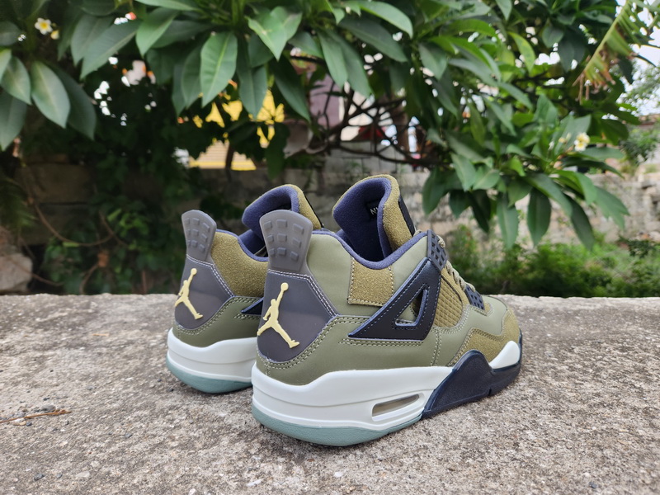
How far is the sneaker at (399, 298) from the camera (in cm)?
38.0
